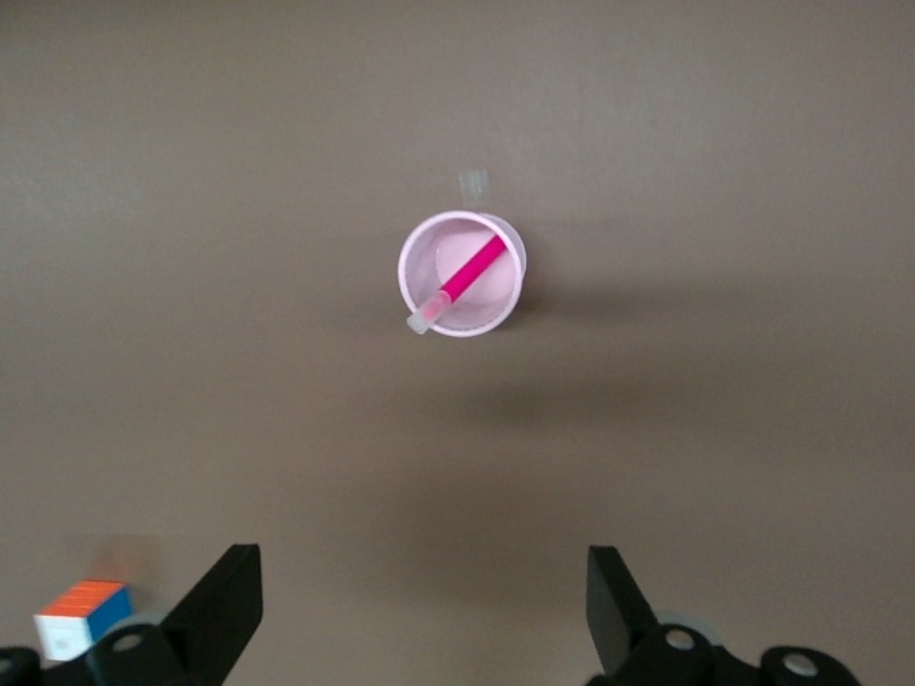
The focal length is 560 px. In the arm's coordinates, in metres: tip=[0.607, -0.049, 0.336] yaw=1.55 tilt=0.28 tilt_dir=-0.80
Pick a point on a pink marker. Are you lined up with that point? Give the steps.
Pink marker: at (439, 300)
Where the gripper would land: (529, 308)
Error right in the picture ~ -0.063 m
Error up in the picture ~ 0.021 m
Picture right, in the arm's axes = (cos(yaw), sin(yaw)) = (cos(1.55), sin(1.55)) = (0.021, 1.000)
Picture up, in the arm's axes = (-sin(yaw), cos(yaw)) = (-1.000, 0.021)
Move = error right * picture right + error up * picture up = -0.063 * (0.021, 1.000) + 0.021 * (-1.000, 0.021) = (-0.022, -0.063) m
New position = tip + move = (0.607, -0.049) + (-0.022, -0.063) = (0.585, -0.112) m
Distance to move = sqrt((-0.022)**2 + (-0.063)**2) = 0.067 m
Lined up (within 0.02 m)? 0.067 >= 0.02, so no
